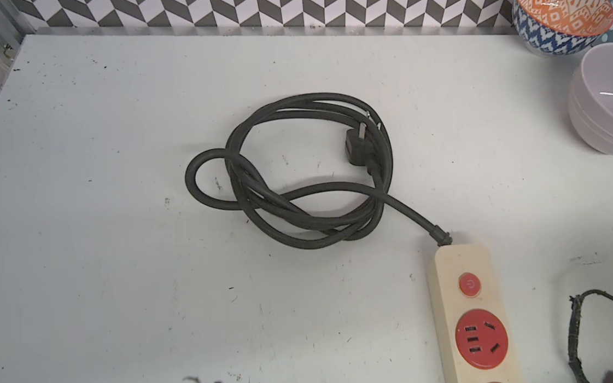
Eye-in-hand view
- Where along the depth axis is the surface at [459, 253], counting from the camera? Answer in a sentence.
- The z-distance from the camera to the surface at [459, 253] is 275 mm.
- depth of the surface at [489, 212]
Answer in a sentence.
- Measured from the camera, the surface at [489, 212] is 316 mm away.
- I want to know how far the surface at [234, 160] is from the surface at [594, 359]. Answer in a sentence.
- The 3D distance between the surface at [234, 160] and the surface at [594, 359] comes to 323 mm.
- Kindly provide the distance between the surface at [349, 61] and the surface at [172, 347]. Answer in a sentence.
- A straight line from the surface at [349, 61] to the surface at [172, 347] would be 314 mm long.
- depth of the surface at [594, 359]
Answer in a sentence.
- From the lens, the surface at [594, 359] is about 251 mm away.
